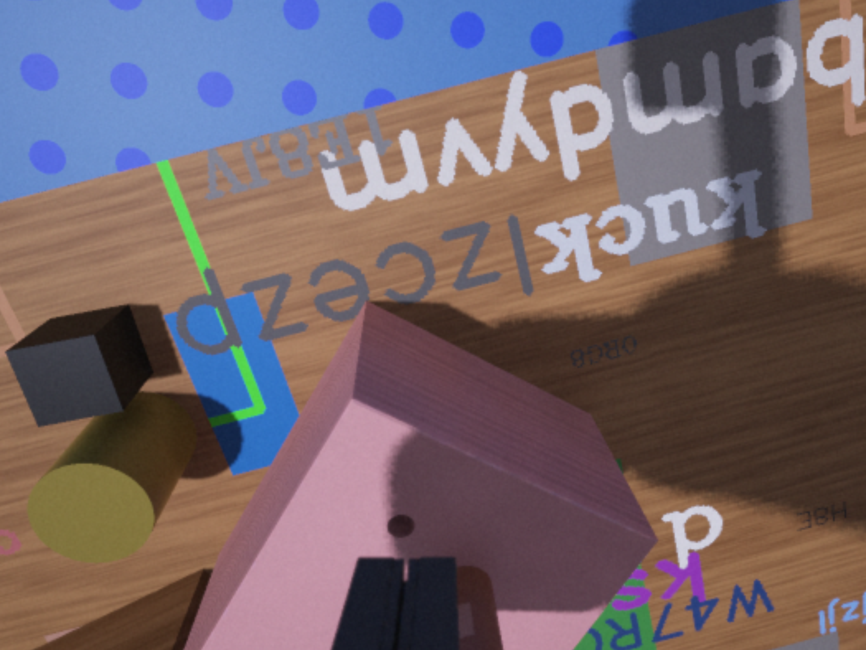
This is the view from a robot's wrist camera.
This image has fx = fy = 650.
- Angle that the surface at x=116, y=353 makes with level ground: 90°
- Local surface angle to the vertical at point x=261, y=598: 90°
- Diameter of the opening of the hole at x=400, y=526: 6 mm
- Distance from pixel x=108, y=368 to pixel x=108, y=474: 24 mm
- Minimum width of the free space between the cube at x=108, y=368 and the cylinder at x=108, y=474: 4 mm
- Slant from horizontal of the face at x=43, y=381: 0°
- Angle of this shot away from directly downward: 23°
